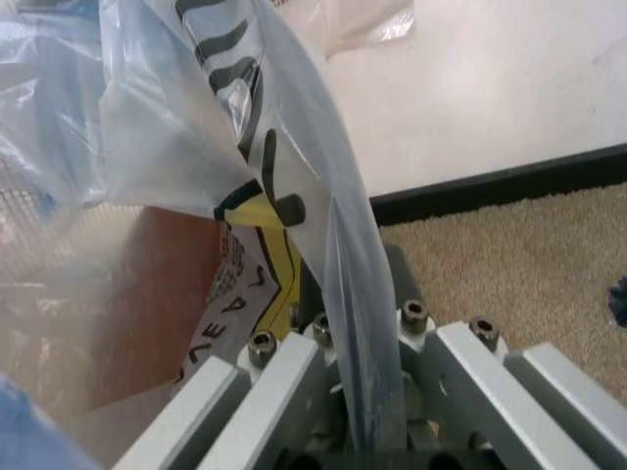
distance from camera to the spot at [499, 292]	16.2 inches.
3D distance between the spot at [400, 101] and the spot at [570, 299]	10.9 inches.
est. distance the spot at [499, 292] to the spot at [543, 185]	5.5 inches.
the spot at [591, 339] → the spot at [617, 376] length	1.3 inches.
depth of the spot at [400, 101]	15.4 inches.
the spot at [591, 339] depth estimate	14.0 inches.
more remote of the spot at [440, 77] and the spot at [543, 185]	The spot at [543, 185].
